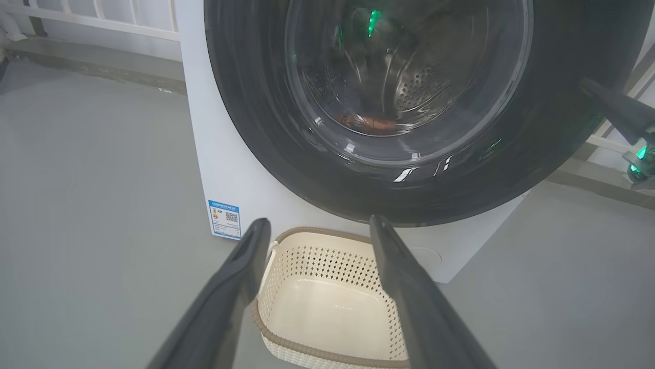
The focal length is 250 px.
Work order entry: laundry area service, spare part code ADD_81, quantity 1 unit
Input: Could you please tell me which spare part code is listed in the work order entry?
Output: ADD_81
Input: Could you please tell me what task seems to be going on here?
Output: A gripper seems to be handling laundry, with a basket placed in front of a washing machine.
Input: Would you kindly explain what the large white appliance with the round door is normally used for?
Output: It is normally used for washing clothes and other laundry.
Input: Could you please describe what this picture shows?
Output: It shows a white front-loading machine with a large dark round door, a cream perforated basket on the grey floor before it, and two dark gripper fingers in the foreground.
Input: What's the distance from my viewpoint to the spot at (577, 177), in millimetres?
Output: 1110
Input: How far back from the lens is the spot at (117, 277), in millimetres?
Output: 467
